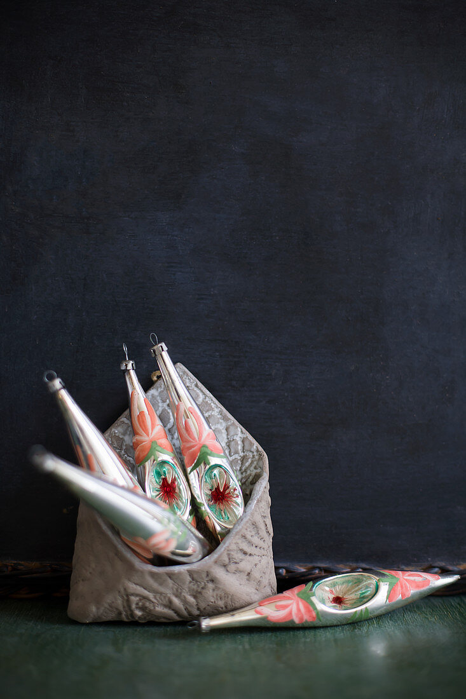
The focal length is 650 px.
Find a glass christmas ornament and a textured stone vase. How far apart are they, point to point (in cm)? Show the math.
Glass christmas ornament: at (334, 601), depth ≈ 35.6 cm
Textured stone vase: at (177, 584), depth ≈ 33.7 cm
Offset across the image ≈ 8.6 cm
Depth offset = 35.6 - 33.7 = 1.9 cm
Straight-line distance = sqrt(offset across the image^2 + depth offset^2) = sqrt(8.6^2 + 1.9^2) = 8.8 cm
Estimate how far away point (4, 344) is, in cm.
40.9
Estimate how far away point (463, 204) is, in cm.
42.7
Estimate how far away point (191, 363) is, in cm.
41.6
